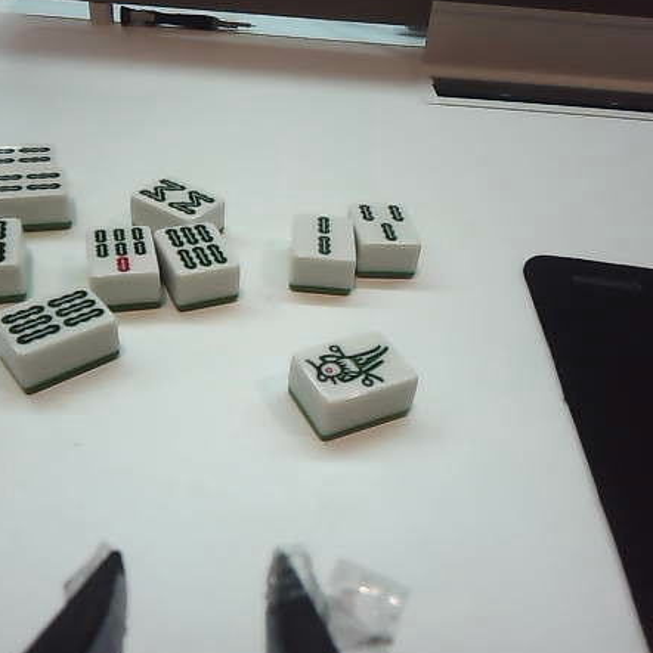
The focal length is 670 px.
Is the bird-marked tile @ (355,381) leftwards compared to the claw? (Y/N)
N
Project the fingertip-to-bird-marked tile @ (355,381) vector onto the approach axis: how long is it, in mm?
153
